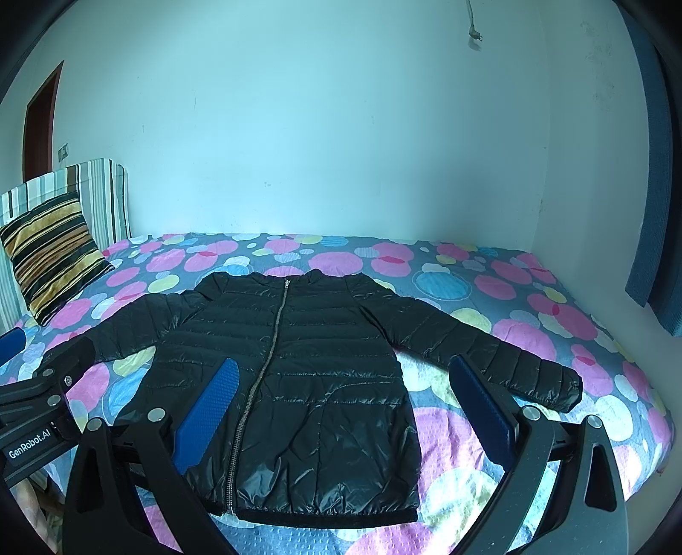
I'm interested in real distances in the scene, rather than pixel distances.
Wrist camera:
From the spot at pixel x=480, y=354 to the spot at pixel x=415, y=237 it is 62.3 centimeters.
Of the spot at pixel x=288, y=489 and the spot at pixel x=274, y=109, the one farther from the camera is the spot at pixel x=274, y=109.
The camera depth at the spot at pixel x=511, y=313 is 54.9 centimeters.
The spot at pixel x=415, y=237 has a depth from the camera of 95.5 centimeters.
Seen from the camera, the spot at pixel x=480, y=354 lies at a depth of 41.1 centimeters.
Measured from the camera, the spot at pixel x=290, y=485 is 19.8 centimeters away.
